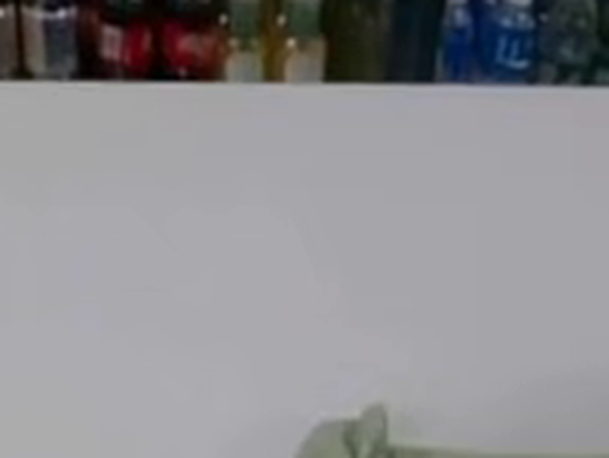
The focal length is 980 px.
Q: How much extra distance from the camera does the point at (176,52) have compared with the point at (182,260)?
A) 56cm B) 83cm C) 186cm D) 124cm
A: B
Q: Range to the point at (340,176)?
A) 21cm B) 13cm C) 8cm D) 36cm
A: D
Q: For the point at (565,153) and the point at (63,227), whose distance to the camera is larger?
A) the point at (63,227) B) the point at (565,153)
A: B
